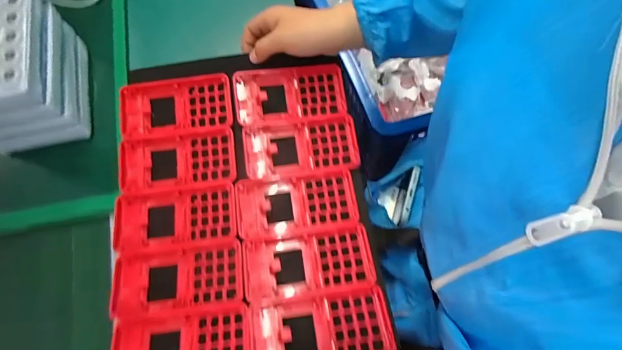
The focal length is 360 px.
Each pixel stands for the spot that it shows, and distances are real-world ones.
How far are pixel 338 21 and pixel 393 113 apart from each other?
296 mm

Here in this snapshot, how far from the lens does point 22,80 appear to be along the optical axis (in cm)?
42.2

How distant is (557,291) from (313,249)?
0.231m

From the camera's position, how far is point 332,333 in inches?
12.82

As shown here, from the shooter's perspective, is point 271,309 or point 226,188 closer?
point 271,309

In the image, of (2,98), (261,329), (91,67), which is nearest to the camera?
(261,329)

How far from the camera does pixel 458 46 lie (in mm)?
288

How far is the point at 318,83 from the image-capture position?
42.5 cm

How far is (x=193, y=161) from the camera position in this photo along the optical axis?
0.397 meters

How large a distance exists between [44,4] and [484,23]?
0.565m

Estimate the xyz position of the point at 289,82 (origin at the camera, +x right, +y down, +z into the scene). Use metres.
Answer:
(-0.025, -0.108, 0.422)

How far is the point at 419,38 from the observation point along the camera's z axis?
382 millimetres

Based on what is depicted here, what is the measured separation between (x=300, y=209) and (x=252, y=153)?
3.22 inches

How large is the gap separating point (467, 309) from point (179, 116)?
34.7 cm

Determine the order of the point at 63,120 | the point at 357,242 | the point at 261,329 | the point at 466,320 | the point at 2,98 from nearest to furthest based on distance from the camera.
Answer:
1. the point at 466,320
2. the point at 261,329
3. the point at 357,242
4. the point at 2,98
5. the point at 63,120

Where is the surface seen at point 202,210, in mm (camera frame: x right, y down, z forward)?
(-115, 38, 382)

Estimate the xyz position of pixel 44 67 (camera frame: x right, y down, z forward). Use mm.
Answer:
(-346, -139, 469)

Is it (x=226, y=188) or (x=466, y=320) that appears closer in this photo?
(x=466, y=320)

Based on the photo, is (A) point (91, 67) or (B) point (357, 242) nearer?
(B) point (357, 242)

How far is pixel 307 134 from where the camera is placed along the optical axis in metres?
0.408

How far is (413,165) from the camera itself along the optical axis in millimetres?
439

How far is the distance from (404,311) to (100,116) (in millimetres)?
554

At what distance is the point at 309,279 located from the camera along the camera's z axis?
0.351m
